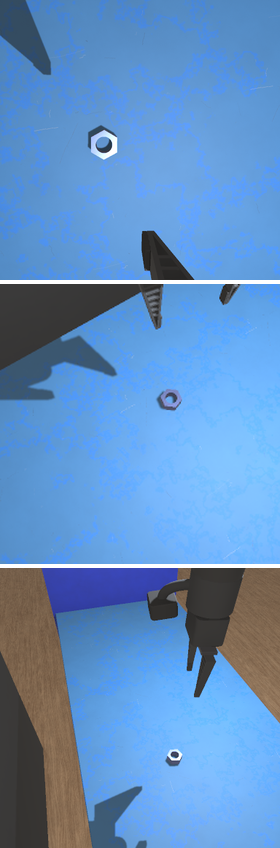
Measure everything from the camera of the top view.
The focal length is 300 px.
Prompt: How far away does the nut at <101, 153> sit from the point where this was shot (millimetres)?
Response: 365 mm

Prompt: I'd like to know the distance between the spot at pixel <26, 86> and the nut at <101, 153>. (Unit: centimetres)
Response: 12.6 cm

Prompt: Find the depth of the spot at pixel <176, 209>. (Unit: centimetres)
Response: 40.0 cm

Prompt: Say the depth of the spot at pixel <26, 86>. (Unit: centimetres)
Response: 36.4 cm

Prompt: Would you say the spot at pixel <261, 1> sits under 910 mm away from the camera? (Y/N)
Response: Y

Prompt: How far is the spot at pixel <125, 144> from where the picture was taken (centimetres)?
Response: 38.4 cm

